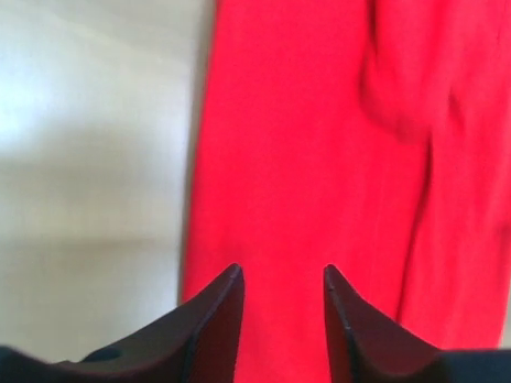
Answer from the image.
How far off are the gripper fingertips from the red cloth at pixel (x=373, y=86)?
A: 60 millimetres
B: 221 millimetres
C: 92 millimetres
D: 143 millimetres
D
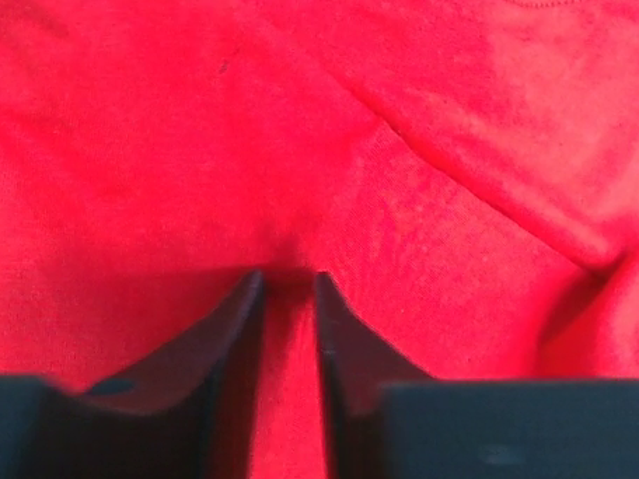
How far off are the gripper fingertips from the red cloth at pixel (x=294, y=74)?
A: 56 millimetres
B: 18 millimetres
C: 32 millimetres
A
